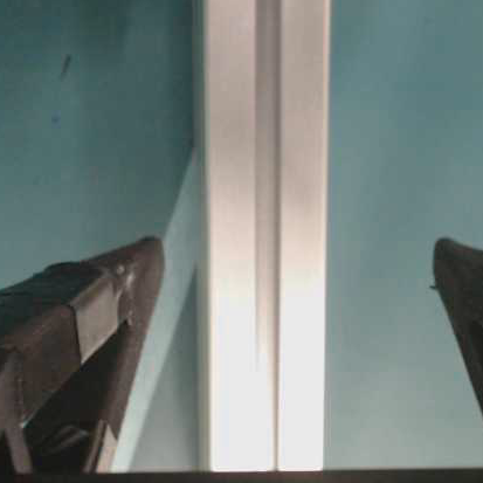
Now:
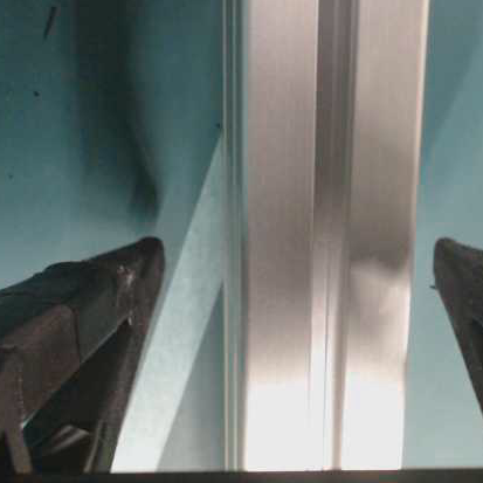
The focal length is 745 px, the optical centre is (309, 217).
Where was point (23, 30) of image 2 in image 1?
[45, 72]
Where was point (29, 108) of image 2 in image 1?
[49, 129]
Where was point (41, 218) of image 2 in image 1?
[56, 213]
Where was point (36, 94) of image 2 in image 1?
[54, 119]
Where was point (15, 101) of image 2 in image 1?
[38, 124]
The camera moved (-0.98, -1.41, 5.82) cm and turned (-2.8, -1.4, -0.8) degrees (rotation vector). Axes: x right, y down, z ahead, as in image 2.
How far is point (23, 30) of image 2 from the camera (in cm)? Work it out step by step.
In image 1: (45, 72)
Lens distortion: small
Corrected for the turn = (45, 72) rotated by (2.8, 1.4, 0.8) degrees = (65, 32)
Parallax in x = 65 - 23 = 42 px
Pixels from centre = 65 - 309 = -244 px
Depth = (focal length · move right - pixels from centre · move ahead) / parallax = (745 · (-0.98) - (-244) · 5.82) / 42 = (-730.1 - (-1420.08)) / 42 = 689.98 / 42 = 16.4 cm
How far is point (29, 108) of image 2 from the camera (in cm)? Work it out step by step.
In image 1: (49, 129)
Lens distortion: small
Corrected for the turn = (49, 129) rotated by (2.8, 1.4, 0.8) degrees = (69, 89)
Parallax in x = 69 - 29 = 40 px
Pixels from centre = 69 - 309 = -240 px
Depth = (focal length · move right - pixels from centre · move ahead) / parallax = (745 · (-0.98) - (-240) · 5.82) / 40 = (-730.1 - (-1396.8)) / 40 = 666.7 / 40 = 16.7 cm
